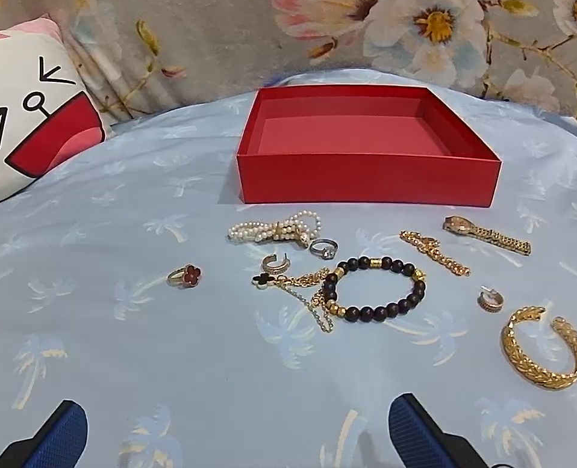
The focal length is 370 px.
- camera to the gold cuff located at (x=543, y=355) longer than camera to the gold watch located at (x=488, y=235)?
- No
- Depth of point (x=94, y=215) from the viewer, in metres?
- 0.342 metres
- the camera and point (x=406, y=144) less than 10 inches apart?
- No
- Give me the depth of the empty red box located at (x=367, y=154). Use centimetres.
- 30.5 centimetres
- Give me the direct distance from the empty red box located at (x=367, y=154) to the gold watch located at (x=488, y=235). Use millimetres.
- 121 millimetres
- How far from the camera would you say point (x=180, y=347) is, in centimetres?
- 18.9 centimetres
